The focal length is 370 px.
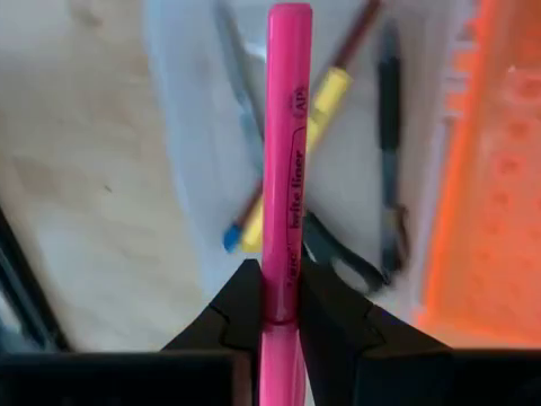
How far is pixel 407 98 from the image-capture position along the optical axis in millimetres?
167

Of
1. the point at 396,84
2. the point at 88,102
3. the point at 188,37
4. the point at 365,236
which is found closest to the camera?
the point at 396,84

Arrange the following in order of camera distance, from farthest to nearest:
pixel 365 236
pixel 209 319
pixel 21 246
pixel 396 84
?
pixel 21 246
pixel 365 236
pixel 396 84
pixel 209 319

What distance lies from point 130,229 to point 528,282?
0.902 feet

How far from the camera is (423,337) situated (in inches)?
2.53

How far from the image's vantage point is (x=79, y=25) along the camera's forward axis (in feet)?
0.707

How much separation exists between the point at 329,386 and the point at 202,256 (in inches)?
8.56

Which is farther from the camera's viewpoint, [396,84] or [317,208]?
[317,208]

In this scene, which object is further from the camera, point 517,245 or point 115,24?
point 115,24

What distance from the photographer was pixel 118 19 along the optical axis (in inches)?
7.97

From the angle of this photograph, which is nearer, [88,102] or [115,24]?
[115,24]

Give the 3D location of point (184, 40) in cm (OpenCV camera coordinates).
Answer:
(-4.6, -8.7, 19.3)

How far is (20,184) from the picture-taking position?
0.340 meters

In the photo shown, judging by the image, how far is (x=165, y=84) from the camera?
21.2 cm

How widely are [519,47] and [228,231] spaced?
184 millimetres

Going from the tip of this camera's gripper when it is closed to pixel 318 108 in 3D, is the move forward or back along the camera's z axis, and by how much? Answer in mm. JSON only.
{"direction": "forward", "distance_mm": 71}

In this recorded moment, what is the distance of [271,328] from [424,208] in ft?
0.427

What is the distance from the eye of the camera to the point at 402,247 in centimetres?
20.8

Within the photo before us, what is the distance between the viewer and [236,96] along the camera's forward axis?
199 millimetres

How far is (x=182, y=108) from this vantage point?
0.216 meters

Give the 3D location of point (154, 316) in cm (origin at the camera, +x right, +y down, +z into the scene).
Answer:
(-12.0, 11.8, 36.8)

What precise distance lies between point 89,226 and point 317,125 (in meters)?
0.248

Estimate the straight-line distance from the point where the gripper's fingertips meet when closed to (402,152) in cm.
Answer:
10.4

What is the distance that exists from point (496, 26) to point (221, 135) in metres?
0.137

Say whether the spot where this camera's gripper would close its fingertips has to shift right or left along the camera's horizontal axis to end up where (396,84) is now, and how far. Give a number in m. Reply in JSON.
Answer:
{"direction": "right", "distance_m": 0.053}

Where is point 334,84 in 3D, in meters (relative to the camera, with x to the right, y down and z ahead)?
(0.029, -0.055, 0.173)

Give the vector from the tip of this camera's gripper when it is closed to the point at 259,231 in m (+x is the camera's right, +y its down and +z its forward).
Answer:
(-0.008, -0.002, 0.125)
